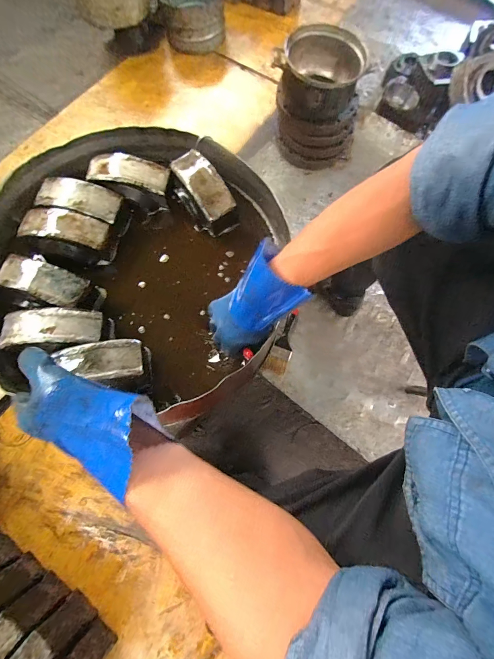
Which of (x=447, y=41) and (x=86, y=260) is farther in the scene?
(x=447, y=41)

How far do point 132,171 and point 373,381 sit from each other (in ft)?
2.588

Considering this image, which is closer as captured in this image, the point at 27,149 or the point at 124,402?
the point at 124,402

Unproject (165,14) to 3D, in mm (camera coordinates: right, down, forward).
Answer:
(-346, -1339, 1268)

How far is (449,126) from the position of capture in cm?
26.2

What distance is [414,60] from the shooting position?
4.026ft

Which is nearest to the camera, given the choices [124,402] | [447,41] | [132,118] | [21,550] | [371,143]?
[124,402]

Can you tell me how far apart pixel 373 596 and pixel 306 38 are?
1.303m

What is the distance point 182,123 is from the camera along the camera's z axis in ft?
4.033

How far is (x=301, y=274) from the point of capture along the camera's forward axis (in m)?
0.389

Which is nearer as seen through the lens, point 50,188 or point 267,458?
point 50,188

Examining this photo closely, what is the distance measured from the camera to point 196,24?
4.214 feet

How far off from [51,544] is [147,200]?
0.876m

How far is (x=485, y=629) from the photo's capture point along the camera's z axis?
0.170 m

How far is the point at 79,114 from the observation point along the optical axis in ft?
3.928

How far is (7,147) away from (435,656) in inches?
67.52

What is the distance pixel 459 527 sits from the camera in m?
0.208

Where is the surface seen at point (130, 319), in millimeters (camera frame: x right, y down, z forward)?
(-220, -19, 565)

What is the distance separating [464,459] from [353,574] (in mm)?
118

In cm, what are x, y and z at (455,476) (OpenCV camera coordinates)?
(15.5, 10.9, 22.1)

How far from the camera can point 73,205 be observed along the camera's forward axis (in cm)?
55.7

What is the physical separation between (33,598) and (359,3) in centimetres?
256.6

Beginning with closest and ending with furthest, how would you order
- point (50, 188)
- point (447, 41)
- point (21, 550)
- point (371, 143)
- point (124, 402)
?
point (124, 402)
point (50, 188)
point (21, 550)
point (371, 143)
point (447, 41)
